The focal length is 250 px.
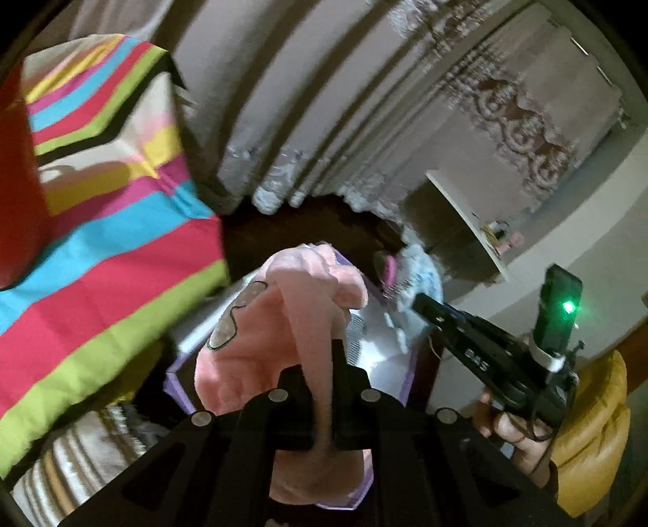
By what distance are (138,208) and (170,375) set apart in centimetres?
20.4

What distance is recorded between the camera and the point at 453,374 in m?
1.124

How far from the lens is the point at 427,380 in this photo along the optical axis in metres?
1.207

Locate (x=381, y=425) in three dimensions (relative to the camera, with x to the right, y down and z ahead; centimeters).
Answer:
(1.8, 4.3, 6.3)

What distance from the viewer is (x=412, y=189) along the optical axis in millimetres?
1535

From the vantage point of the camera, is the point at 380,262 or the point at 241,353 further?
the point at 380,262

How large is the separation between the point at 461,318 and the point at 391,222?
1.774 meters

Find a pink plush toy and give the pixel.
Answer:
(263, 336)

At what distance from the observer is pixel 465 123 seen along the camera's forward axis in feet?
3.605

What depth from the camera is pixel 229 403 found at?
4.15 inches

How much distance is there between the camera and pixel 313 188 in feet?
4.463

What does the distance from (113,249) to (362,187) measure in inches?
63.19

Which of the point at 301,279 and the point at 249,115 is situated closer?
the point at 301,279

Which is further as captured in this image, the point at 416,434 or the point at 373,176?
the point at 373,176

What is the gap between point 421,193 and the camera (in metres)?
1.511

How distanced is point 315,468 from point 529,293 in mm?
1496

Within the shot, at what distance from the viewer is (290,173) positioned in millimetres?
978

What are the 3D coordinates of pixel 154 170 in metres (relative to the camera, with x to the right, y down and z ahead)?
(-0.227, -0.148, 0.264)

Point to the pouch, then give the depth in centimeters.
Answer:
[417,275], 21.9 centimeters
